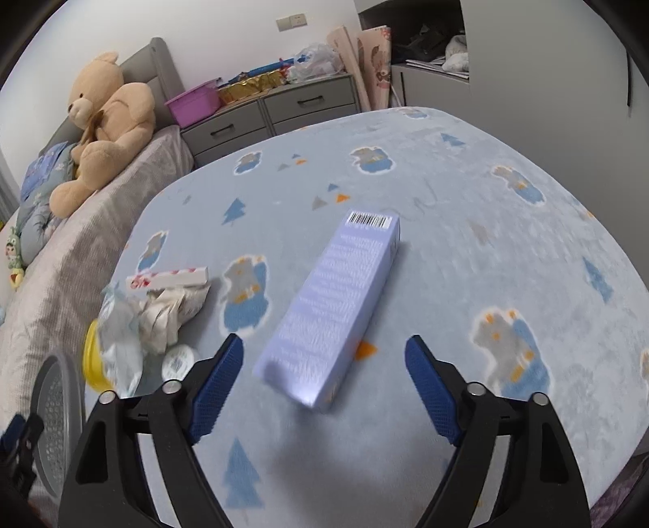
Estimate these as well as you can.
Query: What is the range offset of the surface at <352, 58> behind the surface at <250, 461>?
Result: Around 29.4 inches
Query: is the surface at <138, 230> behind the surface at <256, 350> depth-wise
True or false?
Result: True
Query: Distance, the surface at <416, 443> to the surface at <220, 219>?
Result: Around 12.7 inches
